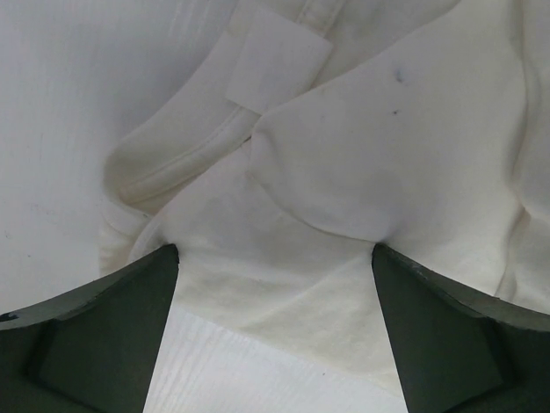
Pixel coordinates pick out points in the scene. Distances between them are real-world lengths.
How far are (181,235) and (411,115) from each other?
0.096 metres

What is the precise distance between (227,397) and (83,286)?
157 millimetres

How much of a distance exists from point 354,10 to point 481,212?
87 millimetres

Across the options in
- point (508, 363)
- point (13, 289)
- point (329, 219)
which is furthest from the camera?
point (13, 289)

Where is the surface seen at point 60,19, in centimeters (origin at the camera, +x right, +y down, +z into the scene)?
(-7.4, -6.4, 11.9)

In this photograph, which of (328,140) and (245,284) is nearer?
(328,140)

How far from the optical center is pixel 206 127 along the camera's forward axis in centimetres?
12.6

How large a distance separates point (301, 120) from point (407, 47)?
40mm

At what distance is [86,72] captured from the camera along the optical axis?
0.413 ft

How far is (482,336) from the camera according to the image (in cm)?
6.8

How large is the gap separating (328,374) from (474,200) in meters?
0.125

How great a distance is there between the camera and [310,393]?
20.3 cm

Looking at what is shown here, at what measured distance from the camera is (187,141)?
12.9 cm

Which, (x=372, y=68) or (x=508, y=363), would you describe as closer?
(x=508, y=363)

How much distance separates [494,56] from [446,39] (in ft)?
0.055

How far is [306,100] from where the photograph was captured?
0.118 meters

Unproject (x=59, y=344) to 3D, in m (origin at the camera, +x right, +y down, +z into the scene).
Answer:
(-0.043, 0.028, 0.069)

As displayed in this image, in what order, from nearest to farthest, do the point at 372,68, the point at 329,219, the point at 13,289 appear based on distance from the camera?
the point at 372,68 → the point at 329,219 → the point at 13,289

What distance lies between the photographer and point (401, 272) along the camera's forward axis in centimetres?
11.4

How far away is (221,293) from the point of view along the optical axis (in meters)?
0.156

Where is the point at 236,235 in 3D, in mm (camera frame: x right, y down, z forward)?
(-15, 12, 137)

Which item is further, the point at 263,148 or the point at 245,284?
the point at 245,284

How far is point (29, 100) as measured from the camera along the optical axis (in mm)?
134
